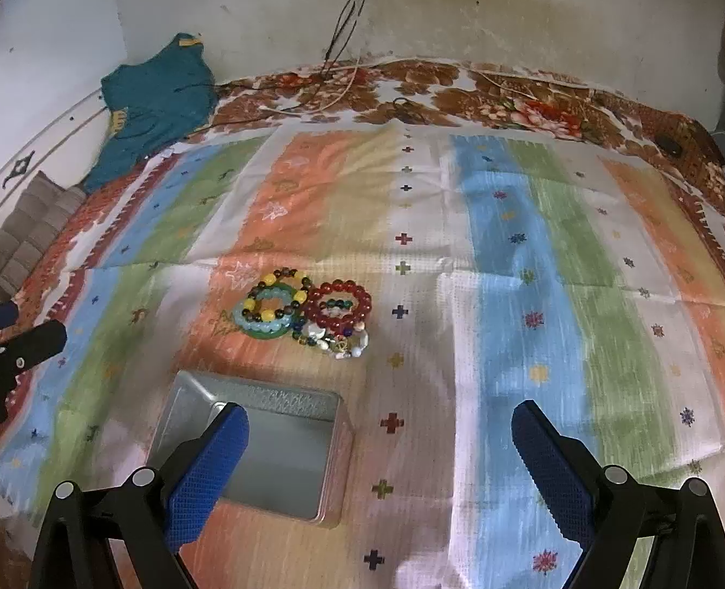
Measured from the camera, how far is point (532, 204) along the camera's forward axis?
432mm

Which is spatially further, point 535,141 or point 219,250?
point 535,141

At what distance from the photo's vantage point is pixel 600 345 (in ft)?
0.928

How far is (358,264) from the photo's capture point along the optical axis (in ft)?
1.226

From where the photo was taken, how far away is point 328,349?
31.6 centimetres

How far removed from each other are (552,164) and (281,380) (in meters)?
0.578

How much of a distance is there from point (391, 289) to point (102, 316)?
1.331 feet

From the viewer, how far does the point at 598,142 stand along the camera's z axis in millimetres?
586

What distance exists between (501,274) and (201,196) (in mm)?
495

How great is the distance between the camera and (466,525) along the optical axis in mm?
195

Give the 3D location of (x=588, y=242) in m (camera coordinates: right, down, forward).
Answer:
(0.311, -0.079, 0.382)

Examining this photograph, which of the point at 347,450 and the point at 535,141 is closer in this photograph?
the point at 347,450

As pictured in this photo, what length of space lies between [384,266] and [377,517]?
25.5 cm

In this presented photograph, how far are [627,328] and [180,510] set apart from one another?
1.367ft

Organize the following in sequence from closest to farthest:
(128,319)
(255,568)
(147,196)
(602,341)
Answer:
(255,568) < (602,341) < (128,319) < (147,196)

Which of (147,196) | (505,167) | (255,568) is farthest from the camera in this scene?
(147,196)

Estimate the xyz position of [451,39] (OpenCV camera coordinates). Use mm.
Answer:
(232, -731, 714)

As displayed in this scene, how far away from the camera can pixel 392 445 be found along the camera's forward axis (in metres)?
0.246

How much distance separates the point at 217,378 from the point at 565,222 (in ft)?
1.550

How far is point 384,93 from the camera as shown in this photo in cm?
72.5

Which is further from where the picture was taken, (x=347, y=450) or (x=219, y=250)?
(x=219, y=250)

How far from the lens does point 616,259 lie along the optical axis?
358 millimetres

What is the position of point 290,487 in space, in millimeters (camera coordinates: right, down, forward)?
(-61, 154, 232)
